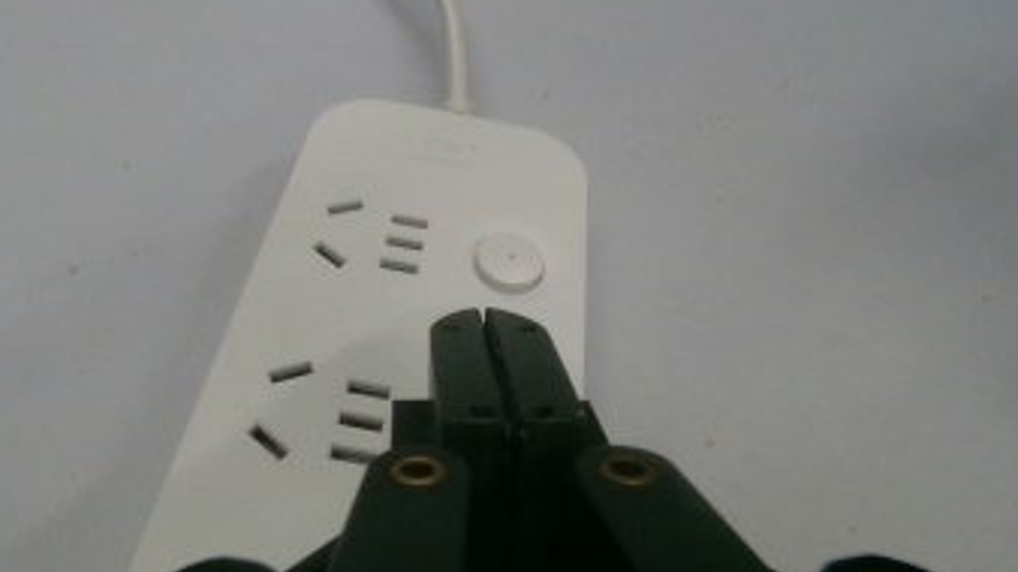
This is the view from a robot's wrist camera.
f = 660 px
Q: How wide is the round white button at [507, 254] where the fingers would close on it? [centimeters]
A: 1.4cm.
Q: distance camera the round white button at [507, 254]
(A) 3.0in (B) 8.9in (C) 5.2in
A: (C)
